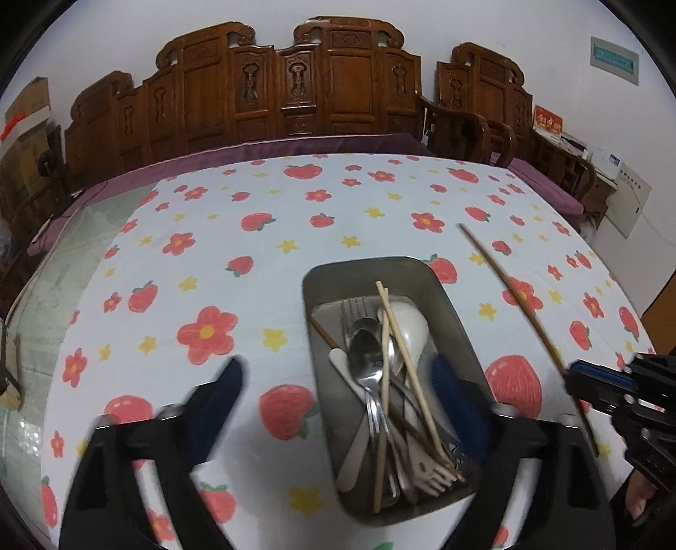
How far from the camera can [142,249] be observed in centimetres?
33.2

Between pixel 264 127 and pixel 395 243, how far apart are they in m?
1.03

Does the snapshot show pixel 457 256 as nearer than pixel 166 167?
Yes

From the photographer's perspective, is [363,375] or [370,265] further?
[370,265]

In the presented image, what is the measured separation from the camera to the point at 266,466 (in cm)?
16.2

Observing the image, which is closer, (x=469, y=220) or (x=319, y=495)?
(x=319, y=495)

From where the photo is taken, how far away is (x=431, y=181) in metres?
0.49

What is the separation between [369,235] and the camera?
1.151 ft

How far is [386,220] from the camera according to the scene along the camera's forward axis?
1.246 ft

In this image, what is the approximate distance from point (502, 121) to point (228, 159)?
4.804 ft

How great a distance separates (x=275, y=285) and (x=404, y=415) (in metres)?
0.19

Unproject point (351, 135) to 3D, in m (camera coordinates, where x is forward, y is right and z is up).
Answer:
(1.042, 0.065, 0.694)

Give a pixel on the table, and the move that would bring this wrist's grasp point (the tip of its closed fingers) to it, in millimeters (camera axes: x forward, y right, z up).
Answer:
[254,203], offset (277, -141, 177)

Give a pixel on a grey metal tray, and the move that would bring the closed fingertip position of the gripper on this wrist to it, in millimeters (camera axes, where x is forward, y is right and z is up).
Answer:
(325, 271), offset (103, -10, 49)

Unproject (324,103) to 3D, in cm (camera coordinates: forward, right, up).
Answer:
(98.0, -6.1, 84.6)

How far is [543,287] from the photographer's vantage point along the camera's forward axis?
0.972 ft

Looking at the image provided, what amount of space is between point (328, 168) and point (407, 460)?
0.53m

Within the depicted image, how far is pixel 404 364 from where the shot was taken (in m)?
0.21

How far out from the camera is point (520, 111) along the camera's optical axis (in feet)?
3.27

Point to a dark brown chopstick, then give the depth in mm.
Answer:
[509, 287], 294 mm
